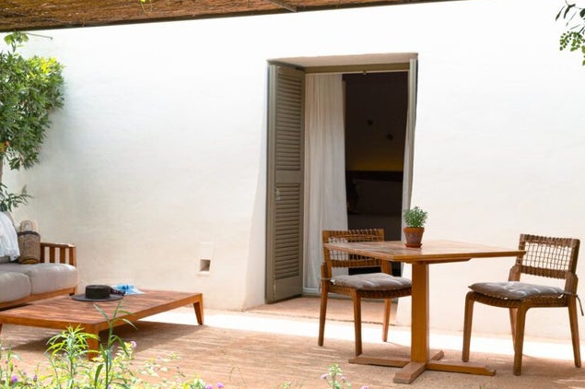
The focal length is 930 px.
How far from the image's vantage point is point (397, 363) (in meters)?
6.16

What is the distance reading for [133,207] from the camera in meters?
9.16

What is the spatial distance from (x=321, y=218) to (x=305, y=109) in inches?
43.4

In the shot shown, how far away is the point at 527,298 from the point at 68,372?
114 inches

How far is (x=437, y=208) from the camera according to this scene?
796 centimetres

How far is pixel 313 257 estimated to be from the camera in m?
9.47

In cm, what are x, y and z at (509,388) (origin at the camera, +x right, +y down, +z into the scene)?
(128, 115, 570)

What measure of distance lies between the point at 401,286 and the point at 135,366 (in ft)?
6.14

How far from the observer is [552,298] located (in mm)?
5999

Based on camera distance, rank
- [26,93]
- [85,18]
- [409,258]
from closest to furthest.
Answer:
[409,258], [85,18], [26,93]

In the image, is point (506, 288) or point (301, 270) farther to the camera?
point (301, 270)

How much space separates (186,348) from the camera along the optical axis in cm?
667

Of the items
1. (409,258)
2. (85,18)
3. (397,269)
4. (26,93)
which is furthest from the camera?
(397,269)

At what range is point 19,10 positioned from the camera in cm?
696

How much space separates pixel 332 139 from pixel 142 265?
89.3 inches

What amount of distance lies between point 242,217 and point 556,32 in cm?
319

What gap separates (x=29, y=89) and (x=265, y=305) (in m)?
3.05

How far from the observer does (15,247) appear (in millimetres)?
8166

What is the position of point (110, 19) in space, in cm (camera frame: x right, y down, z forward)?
(-147, -141, 742)

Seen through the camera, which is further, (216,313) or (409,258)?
(216,313)

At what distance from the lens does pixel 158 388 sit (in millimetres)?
5124

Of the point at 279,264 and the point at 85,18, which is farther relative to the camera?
the point at 279,264

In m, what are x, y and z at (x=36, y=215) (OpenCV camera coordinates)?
(-2.64, 0.22, 9.51)
